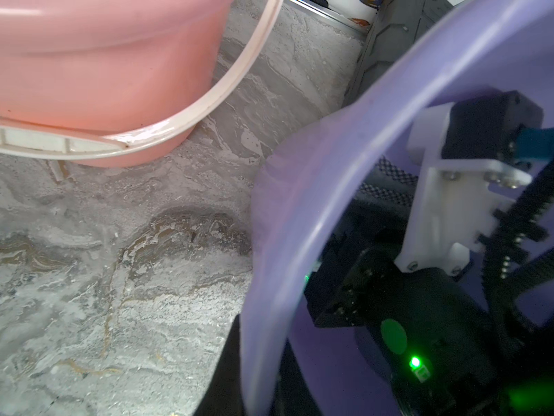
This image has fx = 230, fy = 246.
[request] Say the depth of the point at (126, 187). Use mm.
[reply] It's 198 mm away.
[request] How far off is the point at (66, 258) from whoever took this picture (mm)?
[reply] It's 175 mm away.
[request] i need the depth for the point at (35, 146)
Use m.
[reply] I'd estimate 0.101 m.
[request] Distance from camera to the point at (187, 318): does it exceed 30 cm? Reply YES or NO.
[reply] NO
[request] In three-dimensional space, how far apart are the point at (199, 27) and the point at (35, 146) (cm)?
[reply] It's about 9.5 cm.
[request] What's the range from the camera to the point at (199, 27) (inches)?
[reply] Around 4.2 in.
